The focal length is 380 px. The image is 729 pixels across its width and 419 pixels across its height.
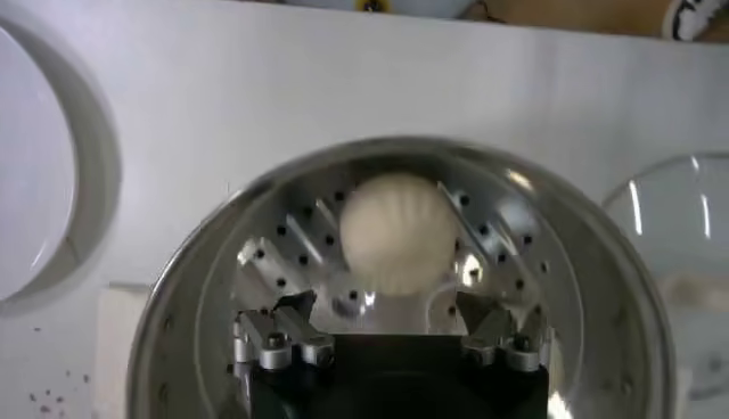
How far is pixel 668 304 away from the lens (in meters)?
0.415

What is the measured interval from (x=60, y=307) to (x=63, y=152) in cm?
16.7

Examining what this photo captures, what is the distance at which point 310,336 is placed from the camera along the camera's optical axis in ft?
0.511

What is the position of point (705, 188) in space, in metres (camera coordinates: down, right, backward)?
(-0.029, 0.381, -0.424)

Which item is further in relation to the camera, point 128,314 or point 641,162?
point 641,162

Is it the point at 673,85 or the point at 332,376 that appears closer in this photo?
the point at 332,376

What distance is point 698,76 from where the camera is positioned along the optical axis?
0.415 m

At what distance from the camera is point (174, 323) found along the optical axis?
0.218m

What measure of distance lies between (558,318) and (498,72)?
258 mm

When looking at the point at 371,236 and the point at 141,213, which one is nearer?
the point at 371,236

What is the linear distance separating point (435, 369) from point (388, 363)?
18 millimetres

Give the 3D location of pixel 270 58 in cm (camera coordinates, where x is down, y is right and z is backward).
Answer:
(-15.7, -10.0, -38.2)

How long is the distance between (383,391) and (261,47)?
0.357m

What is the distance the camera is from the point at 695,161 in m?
0.422

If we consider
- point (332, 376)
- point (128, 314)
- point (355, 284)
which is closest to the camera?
point (332, 376)

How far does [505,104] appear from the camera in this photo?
402 millimetres

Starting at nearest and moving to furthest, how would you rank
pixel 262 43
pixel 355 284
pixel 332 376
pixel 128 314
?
pixel 332 376 → pixel 128 314 → pixel 355 284 → pixel 262 43

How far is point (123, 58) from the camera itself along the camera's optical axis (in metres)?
0.372

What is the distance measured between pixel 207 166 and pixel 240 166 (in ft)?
0.111

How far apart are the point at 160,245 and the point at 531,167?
372 mm

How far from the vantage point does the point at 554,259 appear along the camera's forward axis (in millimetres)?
270

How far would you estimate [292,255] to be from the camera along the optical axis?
263 mm

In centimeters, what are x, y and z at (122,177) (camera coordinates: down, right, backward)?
(-3.8, -25.4, -38.7)
